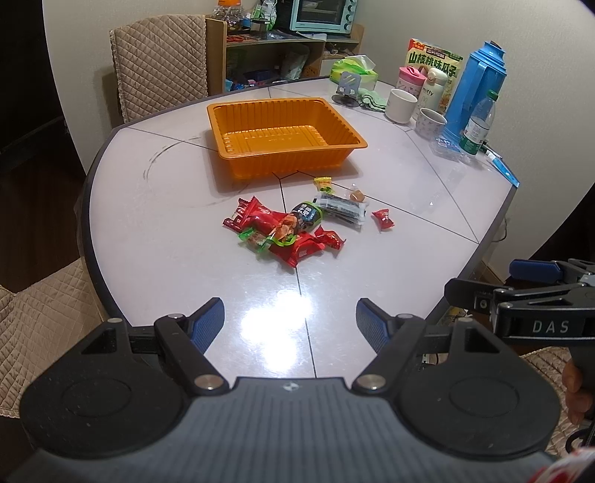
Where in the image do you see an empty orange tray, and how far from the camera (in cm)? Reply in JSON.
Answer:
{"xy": [222, 111], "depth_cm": 54.5}

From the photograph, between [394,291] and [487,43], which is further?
[487,43]

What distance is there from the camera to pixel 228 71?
1.36m

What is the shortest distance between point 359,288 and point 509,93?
1242mm

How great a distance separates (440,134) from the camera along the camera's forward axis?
676mm

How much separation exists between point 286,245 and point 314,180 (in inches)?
7.15

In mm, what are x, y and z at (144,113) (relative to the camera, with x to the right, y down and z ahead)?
(-682, -566, 1072)

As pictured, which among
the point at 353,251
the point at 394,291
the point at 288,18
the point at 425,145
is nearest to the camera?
the point at 394,291

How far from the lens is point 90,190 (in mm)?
434

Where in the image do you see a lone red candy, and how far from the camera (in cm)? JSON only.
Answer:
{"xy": [383, 219], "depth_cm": 45.0}

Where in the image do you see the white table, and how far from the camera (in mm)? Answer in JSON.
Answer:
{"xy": [167, 222], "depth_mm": 412}

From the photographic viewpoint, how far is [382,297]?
0.38 metres

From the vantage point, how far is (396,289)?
0.39 m

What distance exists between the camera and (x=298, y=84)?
2.689 ft

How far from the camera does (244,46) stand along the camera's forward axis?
1360mm

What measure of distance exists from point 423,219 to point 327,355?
1.066 ft

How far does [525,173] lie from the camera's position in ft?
3.12

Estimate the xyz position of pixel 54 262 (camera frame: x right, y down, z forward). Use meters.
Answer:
(-1.274, 0.149, 1.082)

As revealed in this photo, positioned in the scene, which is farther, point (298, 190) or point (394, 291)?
point (298, 190)

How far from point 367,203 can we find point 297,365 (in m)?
0.31
